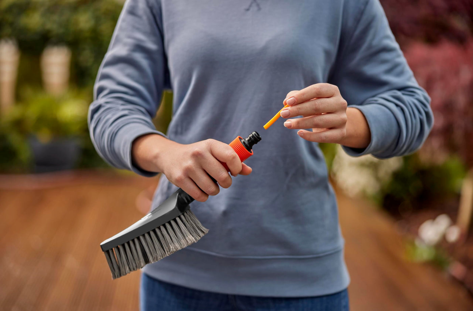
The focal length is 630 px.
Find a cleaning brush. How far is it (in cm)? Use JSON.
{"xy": [163, 226], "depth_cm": 94.8}
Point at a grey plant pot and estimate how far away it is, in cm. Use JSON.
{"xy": [54, 153], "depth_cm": 395.9}
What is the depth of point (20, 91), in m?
4.381
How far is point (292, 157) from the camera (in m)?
1.007
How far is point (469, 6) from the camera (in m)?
2.588
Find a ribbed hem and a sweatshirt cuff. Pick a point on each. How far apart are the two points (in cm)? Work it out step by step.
Ribbed hem: pixel (253, 274), depth ≈ 99.8 cm
Sweatshirt cuff: pixel (377, 130), depth ≈ 96.9 cm
Difference across the image ≈ 29.4 cm
Depth difference = 99.8 − 96.9 = 2.9 cm
Total distance = √(difference across the image² + depth difference²) = √(29.4² + 2.9²) = 29.5 cm
